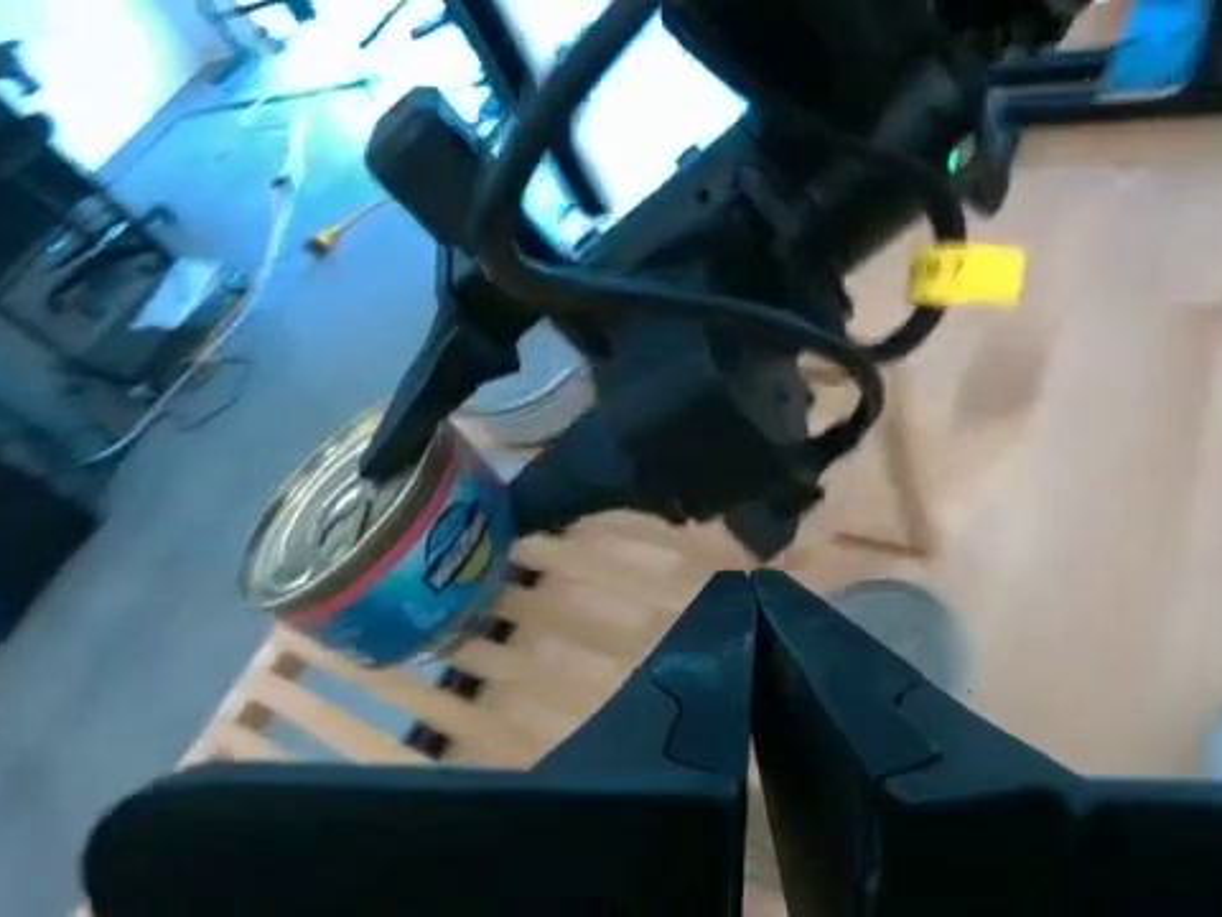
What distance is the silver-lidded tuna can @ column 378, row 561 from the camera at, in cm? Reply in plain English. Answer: The silver-lidded tuna can @ column 378, row 561 appears at a camera distance of 23.5 centimetres.
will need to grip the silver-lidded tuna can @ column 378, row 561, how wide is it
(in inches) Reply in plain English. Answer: The silver-lidded tuna can @ column 378, row 561 has a width of 3.1 inches.
